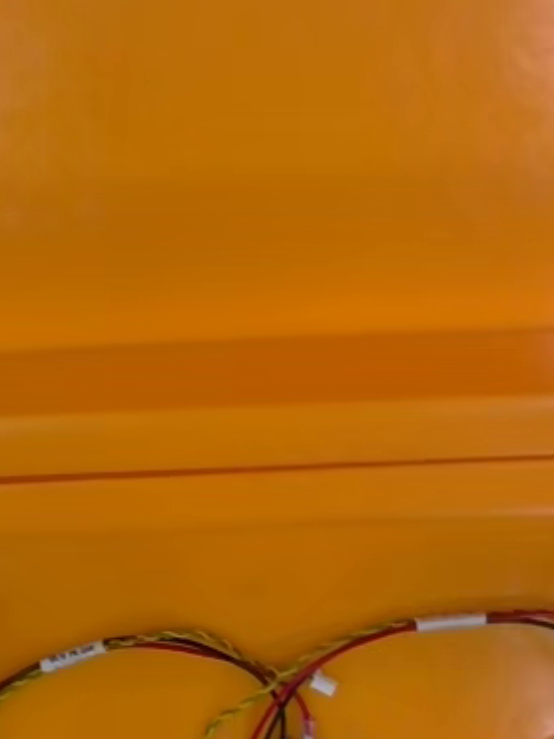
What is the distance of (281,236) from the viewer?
24.2cm

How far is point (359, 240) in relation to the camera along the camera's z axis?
245 mm

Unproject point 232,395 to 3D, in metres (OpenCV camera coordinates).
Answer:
(-0.012, 0.007, 0.197)

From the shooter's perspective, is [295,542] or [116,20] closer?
[116,20]

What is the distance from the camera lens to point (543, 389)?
0.20 metres

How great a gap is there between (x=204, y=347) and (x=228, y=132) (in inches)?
2.51

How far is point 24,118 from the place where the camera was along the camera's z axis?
0.752ft

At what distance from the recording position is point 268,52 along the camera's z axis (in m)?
0.23

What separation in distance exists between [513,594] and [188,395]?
0.474ft

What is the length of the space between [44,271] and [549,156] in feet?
0.50

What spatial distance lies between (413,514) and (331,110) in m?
0.12

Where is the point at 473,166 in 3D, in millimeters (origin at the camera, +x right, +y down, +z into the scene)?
(57, -59, 243)

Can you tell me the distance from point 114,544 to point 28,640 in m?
0.05

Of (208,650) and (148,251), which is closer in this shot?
(148,251)

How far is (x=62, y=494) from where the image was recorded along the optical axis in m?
0.19

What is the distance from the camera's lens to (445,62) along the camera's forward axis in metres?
0.24

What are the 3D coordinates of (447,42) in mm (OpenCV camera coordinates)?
(47, -92, 235)

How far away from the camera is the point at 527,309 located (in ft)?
0.83

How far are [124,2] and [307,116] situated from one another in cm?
6.1

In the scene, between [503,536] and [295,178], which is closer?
[295,178]

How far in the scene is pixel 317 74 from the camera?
234 millimetres
